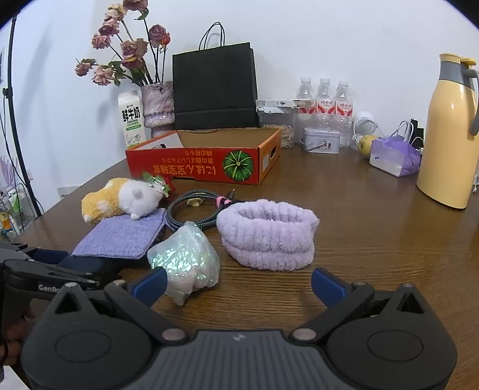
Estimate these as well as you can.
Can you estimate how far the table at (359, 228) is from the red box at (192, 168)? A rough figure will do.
~324 millimetres
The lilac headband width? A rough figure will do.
~94 millimetres
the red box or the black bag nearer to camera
the red box
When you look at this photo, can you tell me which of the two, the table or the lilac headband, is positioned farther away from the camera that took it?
the table
